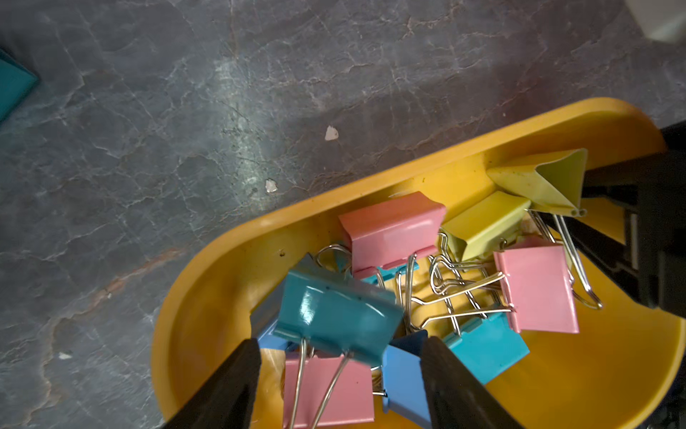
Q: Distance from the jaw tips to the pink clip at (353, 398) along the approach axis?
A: It's 0.4 inches.
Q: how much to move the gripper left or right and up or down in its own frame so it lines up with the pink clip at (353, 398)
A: It's 0.3 inches right and 2.0 inches down in the gripper's frame.
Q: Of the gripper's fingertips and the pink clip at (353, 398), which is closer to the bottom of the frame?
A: The pink clip at (353, 398) is nearer the bottom of the frame than the gripper's fingertips.
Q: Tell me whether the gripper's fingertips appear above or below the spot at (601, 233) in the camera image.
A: In the camera image, the gripper's fingertips are below the spot at (601, 233).
